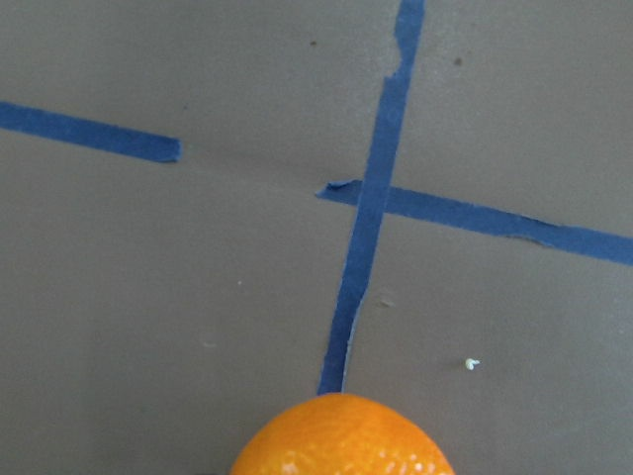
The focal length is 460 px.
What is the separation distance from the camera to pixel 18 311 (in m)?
0.161

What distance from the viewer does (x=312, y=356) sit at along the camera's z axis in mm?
162

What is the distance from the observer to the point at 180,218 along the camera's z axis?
16.6 cm

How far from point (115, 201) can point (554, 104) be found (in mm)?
168

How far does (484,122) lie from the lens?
6.78 inches

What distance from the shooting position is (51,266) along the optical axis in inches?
6.40

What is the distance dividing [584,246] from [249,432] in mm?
138

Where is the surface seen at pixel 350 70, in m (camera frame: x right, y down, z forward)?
(0.012, -0.062, 0.173)

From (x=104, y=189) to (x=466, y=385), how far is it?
14.8 centimetres

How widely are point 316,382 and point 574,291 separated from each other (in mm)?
100

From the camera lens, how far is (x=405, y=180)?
16.9cm

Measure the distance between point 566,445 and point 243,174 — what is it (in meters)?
0.151

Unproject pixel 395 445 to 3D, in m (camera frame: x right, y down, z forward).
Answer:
(0.020, 0.053, 0.116)

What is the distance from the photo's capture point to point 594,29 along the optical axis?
0.177 m

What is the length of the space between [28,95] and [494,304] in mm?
187

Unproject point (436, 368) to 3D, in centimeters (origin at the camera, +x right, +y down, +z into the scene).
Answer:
(4.2, 4.7, 16.3)

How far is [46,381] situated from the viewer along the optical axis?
159mm

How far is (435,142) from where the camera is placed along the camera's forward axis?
171mm
